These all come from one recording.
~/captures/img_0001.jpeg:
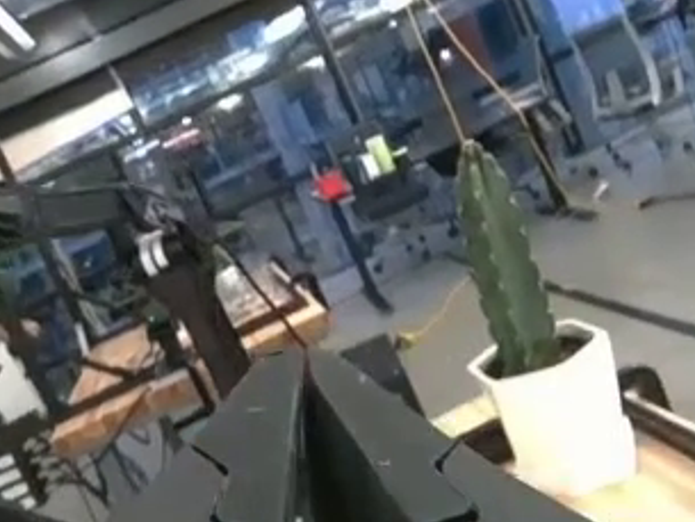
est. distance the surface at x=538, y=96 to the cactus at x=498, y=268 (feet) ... 14.9
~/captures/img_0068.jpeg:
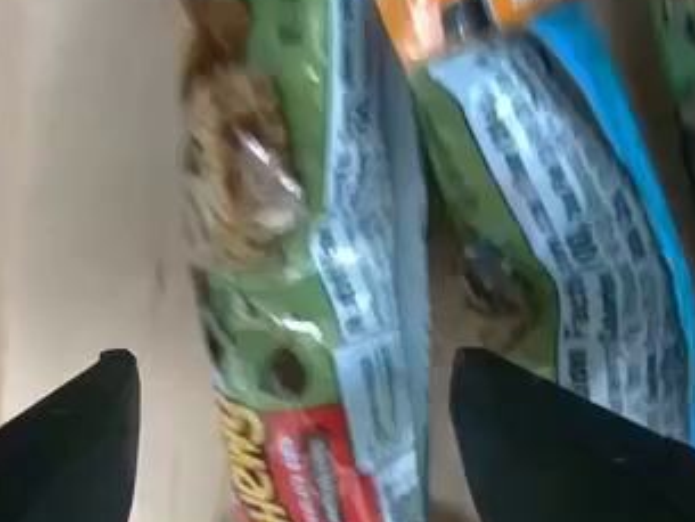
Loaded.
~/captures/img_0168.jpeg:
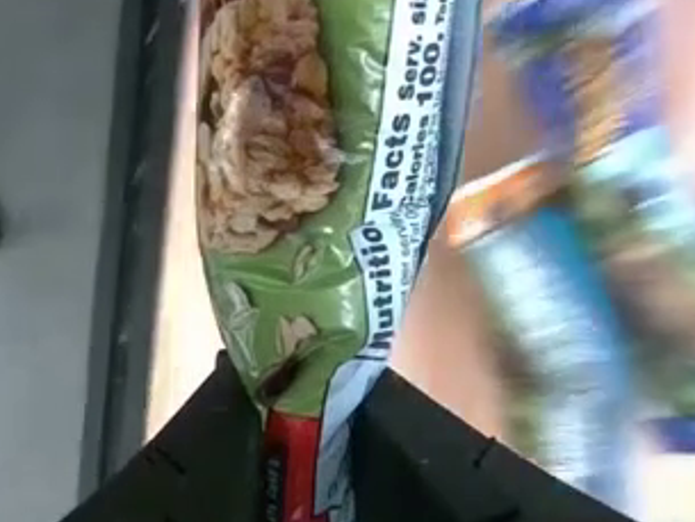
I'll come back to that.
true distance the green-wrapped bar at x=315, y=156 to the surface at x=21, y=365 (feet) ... 3.1
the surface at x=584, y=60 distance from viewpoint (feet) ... 0.7
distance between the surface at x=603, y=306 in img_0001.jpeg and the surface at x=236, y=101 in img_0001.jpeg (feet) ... 8.8
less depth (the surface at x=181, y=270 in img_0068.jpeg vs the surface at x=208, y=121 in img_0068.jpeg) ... surface at x=208, y=121 in img_0068.jpeg
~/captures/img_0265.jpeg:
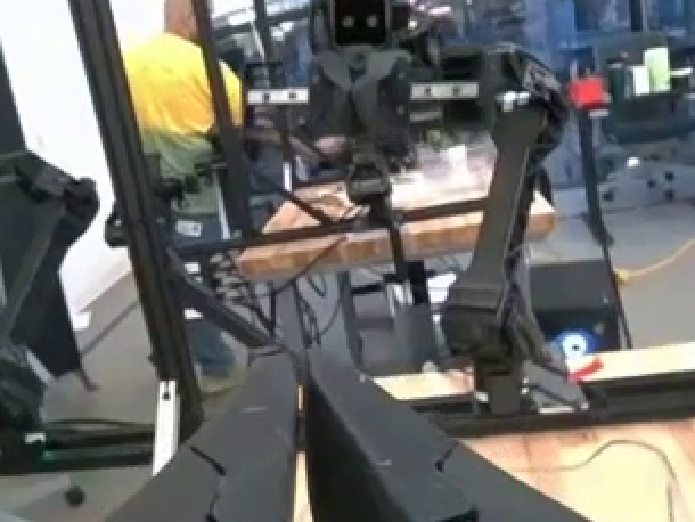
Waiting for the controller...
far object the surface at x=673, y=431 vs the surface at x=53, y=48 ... surface at x=53, y=48
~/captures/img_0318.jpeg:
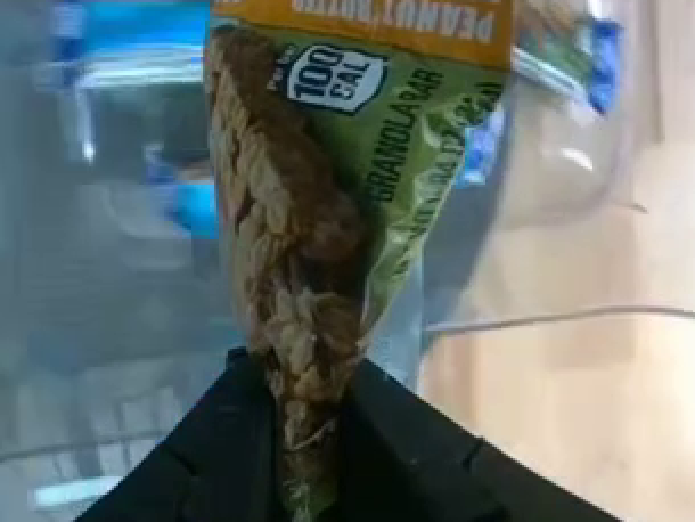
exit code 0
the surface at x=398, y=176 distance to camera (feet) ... 0.3
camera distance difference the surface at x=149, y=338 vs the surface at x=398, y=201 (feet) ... 0.7
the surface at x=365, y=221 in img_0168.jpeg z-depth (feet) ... 0.3
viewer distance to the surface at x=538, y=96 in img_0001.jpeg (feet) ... 16.6
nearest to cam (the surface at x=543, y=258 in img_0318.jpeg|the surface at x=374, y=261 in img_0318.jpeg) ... surface at x=374, y=261 in img_0318.jpeg
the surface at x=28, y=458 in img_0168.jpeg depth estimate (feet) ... 3.0
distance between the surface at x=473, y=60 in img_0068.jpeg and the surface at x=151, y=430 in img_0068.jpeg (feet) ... 0.3
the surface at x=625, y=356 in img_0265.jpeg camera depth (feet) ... 3.1
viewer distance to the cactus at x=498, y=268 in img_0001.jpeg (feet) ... 2.5
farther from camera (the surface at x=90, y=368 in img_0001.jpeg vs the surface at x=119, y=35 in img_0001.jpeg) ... surface at x=119, y=35 in img_0001.jpeg
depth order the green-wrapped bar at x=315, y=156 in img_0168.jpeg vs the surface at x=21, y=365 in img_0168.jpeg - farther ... surface at x=21, y=365 in img_0168.jpeg
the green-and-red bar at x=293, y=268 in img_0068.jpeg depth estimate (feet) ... 0.4
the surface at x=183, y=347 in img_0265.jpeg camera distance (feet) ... 2.8
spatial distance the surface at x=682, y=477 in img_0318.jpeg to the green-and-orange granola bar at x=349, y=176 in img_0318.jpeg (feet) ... 1.1
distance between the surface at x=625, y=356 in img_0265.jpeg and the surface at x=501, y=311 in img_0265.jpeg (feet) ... 0.7
